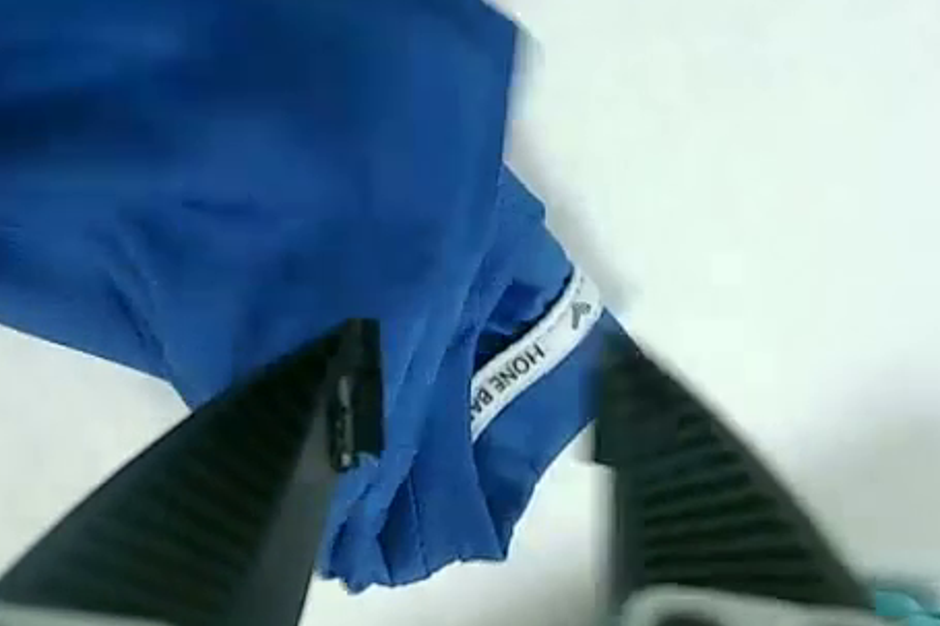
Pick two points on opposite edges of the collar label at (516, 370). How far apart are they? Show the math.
Real size ≈ 3.8 cm
Endpoints: (471, 418), (596, 286)
Apparent size = √((596 - 471)² + (418 - 286)²) = 182 px
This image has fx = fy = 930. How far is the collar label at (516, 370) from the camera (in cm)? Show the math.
Depth = focal length · real size / apparent size = 930 · 3.8 / 182 = 19.4 cm
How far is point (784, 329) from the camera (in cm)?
21.3
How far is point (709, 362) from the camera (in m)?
0.214
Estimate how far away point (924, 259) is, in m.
0.211
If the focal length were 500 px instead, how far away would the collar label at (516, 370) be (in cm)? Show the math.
Depth = focal length · real size / apparent size = 500 · 3.8 / 182 = 10.4 cm
